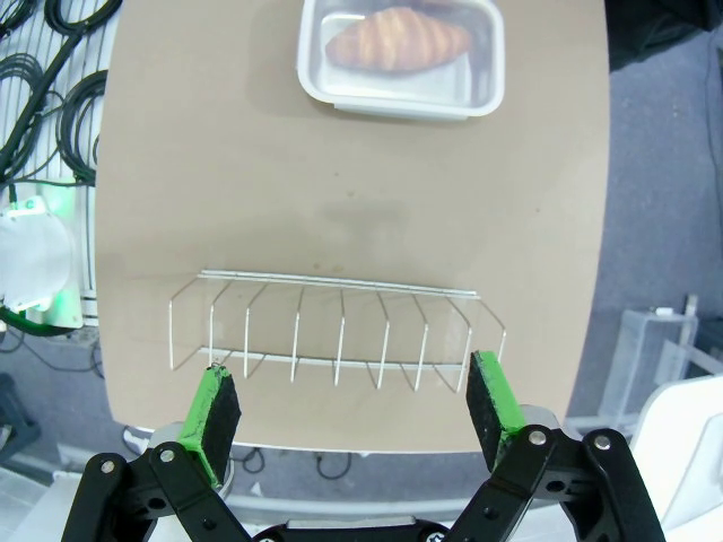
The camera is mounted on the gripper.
- closer to viewer the croissant at (398, 38) vs the spot at pixel (264, 416): The croissant at (398, 38)
- closer to viewer the spot at pixel (86, 285) vs the spot at pixel (158, 24): The spot at pixel (158, 24)
- true distance the spot at pixel (158, 24) to the croissant at (398, 38): 290 mm
- distance camera to the spot at pixel (191, 23): 381 mm
- the spot at pixel (86, 285) / the spot at pixel (191, 23) distance: 439 mm
- range the spot at pixel (253, 90) to the spot at pixel (180, 339): 288 mm
- depth to the spot at pixel (245, 149): 406 mm
